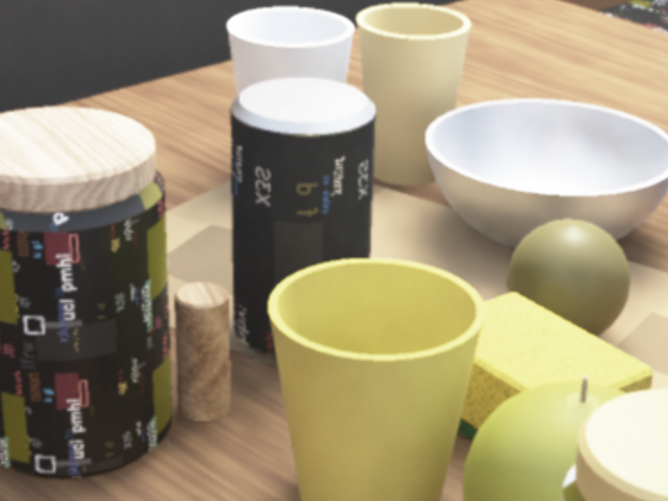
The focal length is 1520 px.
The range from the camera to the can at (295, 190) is 0.684 m.
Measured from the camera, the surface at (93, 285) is 0.597 m away.
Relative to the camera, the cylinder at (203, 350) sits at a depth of 0.662 m.
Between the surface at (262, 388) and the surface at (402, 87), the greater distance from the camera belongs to the surface at (402, 87).
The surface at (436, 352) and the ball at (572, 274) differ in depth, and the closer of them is the surface at (436, 352).
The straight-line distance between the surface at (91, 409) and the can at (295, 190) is 0.137 m.
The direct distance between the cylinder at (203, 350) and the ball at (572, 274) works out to 0.179 m.
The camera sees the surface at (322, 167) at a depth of 0.680 m.
